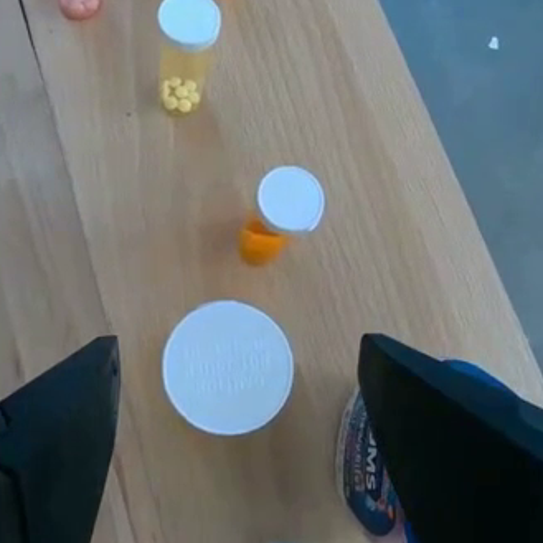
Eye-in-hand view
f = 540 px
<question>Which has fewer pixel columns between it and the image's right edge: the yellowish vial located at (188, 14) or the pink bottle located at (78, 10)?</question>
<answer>The yellowish vial.</answer>
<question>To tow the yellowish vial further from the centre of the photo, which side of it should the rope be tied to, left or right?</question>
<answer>Left.</answer>
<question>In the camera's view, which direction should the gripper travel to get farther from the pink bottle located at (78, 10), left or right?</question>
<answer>Right.</answer>
